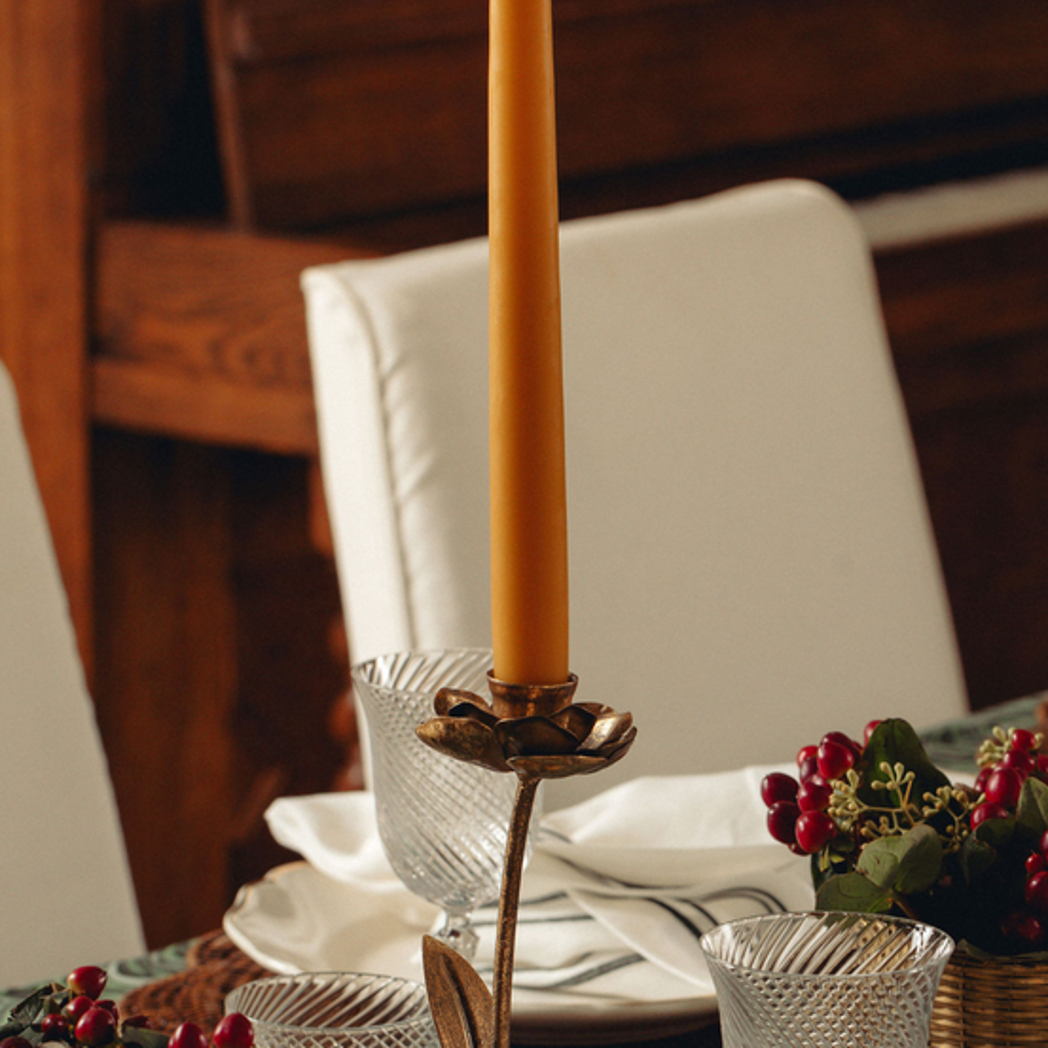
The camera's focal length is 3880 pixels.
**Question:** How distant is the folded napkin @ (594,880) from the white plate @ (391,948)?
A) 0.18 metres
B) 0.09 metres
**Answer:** B) 0.09 metres

